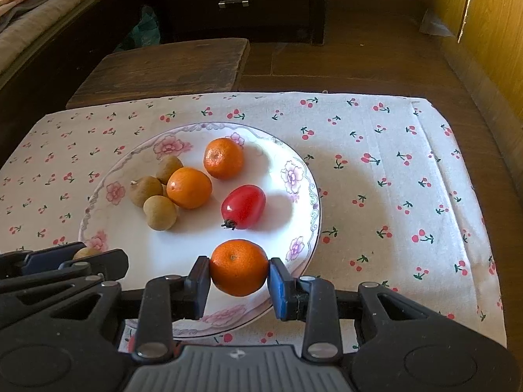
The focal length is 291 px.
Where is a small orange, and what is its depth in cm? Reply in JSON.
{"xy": [239, 267], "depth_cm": 13.5}
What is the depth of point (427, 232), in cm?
19.6
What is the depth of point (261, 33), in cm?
82.8
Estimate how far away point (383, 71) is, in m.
0.74
